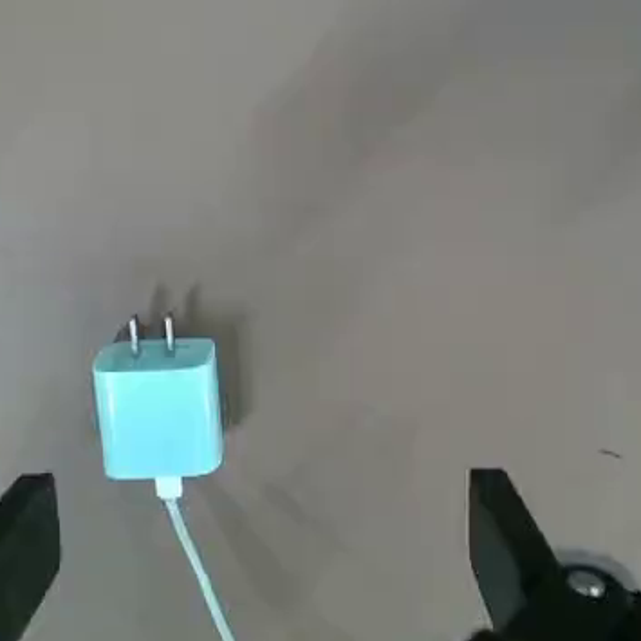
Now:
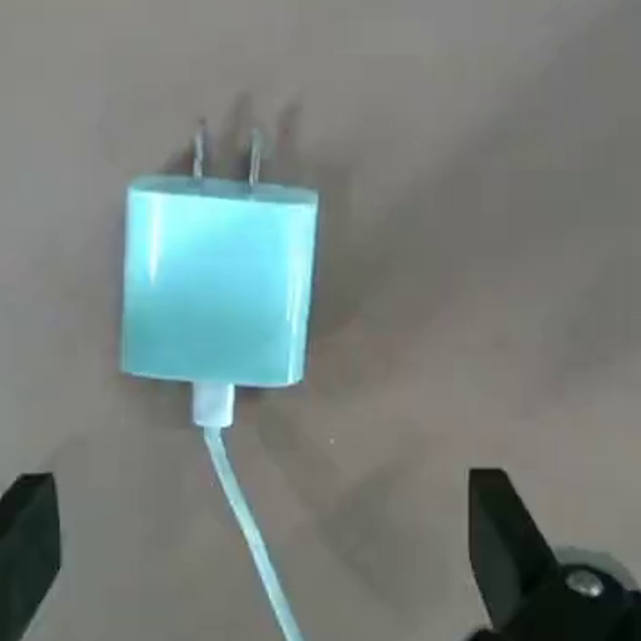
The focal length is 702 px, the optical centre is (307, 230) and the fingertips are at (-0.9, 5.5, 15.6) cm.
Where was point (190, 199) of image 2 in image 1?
[132, 374]
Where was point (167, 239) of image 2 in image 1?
[122, 397]
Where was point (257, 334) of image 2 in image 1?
[188, 446]
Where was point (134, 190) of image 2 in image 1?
[96, 371]
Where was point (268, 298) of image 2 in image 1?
[192, 424]
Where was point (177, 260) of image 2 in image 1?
[130, 410]
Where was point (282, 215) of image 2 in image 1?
[190, 375]
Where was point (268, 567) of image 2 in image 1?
[211, 596]
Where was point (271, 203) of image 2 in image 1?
[182, 368]
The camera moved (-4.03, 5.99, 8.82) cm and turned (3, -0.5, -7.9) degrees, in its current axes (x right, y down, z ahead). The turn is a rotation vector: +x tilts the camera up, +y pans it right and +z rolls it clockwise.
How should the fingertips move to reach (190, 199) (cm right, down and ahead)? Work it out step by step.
Match in image 1: (132, 374)
Lens distortion: small
Without the rotation = (132, 374) rotated by (-3, 0.5, 7.9) degrees = (116, 387)
Disparity in y = 387 - 199 = 188 px
Pixels from centre = 387 - 230 = 157 px
Depth = (focal length × move down - pixels from centre × move ahead) / disparity = (702 × 5.99 - 157 × 8.82) / 188 = (4204.98 - 1384.74) / 188 = 2820.24 / 188 = 15.0 cm
Right of the camera = (x - centre x) × depth / focal length = (190 - 307) × 15.0 / 702 = -2.5 cm
Down from the camera = (y - centre y) × depth / focal length = (199 - 230) × 15.0 / 702 = -0.7 cm
From the fingertips = (right, down, depth) - fingertips = (-2.5, -0.7, 15.0) - (-0.9, 5.5, 15.6) = (-1.6, -6.2, -0.6) cm
Would closing now pinch that exact spot? no
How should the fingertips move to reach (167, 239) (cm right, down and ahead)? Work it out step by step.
Match in image 1: (122, 397)
Lens distortion: small
Without the rotation = (122, 397) rotated by (-3, 0.5, 7.9) degrees = (102, 409)
Disparity in y = 409 - 239 = 170 px
Pixels from centre = 409 - 230 = 179 px
Depth = (focal length × move down - pixels from centre × move ahead) / disparity = (702 × 5.99 - 179 × 8.82) / 170 = (4204.98 - 1578.78) / 170 = 2626.2 / 170 = 15.4 cm
Right of the camera = (x - centre x) × depth / focal length = (167 - 307) × 15.4 / 702 = -3.1 cm
Down from the camera = (y - centre y) × depth / focal length = (239 - 230) × 15.4 / 702 = 0.2 cm
From the fingertips = (right, down, depth) - fingertips = (-3.1, 0.2, 15.4) - (-0.9, 5.5, 15.6) = (-2.2, -5.3, -0.2) cm
Would closing now pinch that exact spot? no
